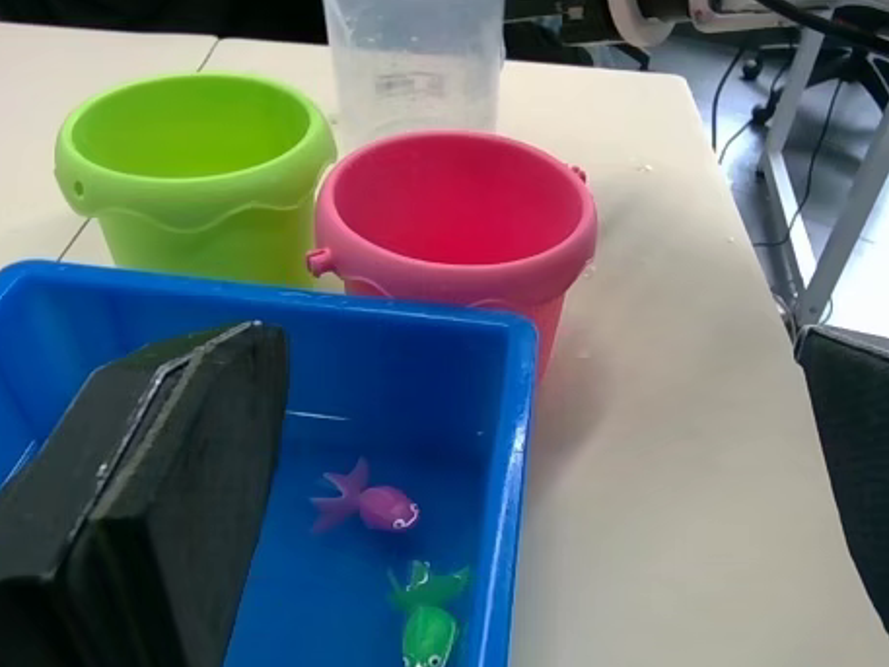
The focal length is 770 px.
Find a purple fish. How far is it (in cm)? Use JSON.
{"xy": [386, 506], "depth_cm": 28.0}
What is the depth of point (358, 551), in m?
0.272
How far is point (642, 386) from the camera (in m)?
0.369
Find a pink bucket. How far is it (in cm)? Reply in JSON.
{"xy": [458, 218], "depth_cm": 35.3}
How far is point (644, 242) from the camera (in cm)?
46.3
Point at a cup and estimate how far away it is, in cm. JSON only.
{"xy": [397, 67], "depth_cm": 38.7}
